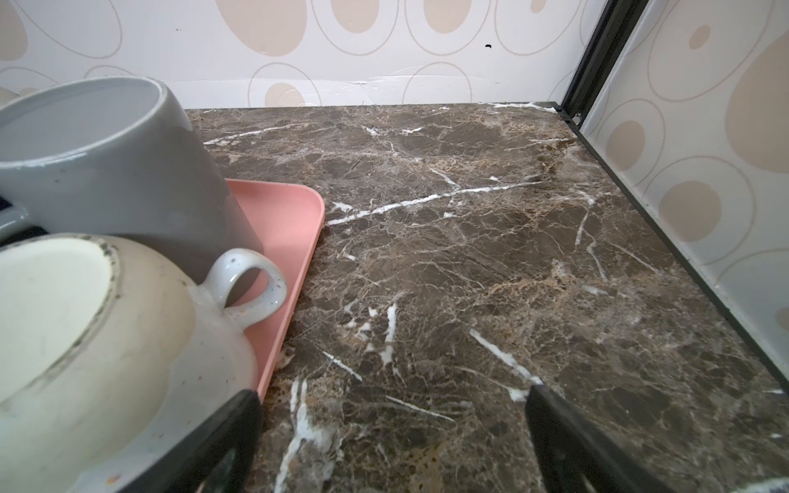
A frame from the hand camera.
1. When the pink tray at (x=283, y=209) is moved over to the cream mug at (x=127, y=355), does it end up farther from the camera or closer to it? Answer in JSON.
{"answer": "closer"}
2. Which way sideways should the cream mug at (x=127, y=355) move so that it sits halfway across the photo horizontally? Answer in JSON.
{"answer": "right"}
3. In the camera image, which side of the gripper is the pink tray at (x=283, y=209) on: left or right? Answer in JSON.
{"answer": "left"}
